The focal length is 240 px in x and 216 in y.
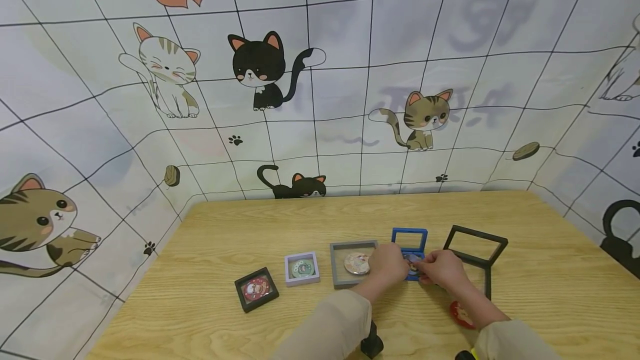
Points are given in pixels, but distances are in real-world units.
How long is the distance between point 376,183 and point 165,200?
22.40 inches

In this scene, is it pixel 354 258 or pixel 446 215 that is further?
pixel 446 215

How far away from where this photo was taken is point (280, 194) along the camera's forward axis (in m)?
0.736

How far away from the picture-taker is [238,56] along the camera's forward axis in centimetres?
45.4

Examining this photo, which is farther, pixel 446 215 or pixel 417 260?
pixel 446 215

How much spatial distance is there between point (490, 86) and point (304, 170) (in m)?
0.488

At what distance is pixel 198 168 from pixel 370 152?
0.473 meters

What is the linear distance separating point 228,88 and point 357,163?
0.375 m

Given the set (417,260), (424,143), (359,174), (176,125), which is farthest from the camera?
(359,174)

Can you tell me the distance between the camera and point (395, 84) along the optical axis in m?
0.511

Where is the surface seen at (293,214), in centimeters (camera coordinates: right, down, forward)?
(-6.4, 10.6, 66.4)

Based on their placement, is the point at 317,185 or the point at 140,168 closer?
the point at 140,168

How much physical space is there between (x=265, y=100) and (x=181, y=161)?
0.300 meters

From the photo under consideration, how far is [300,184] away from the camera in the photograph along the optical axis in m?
0.711

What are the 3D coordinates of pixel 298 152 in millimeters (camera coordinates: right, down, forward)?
(-47, -85, 629)

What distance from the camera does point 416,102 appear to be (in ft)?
1.779

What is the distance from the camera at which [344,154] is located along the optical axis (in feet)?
2.102

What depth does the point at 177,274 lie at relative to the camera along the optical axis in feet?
1.740

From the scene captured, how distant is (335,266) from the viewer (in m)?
0.503

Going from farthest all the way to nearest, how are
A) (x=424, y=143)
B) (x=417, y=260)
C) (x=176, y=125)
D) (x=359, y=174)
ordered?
(x=359, y=174) → (x=424, y=143) → (x=176, y=125) → (x=417, y=260)

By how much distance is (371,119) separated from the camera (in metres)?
0.568

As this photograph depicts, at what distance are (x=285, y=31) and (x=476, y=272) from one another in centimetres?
64.5

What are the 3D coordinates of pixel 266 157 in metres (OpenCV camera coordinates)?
(-0.132, -0.069, 0.635)
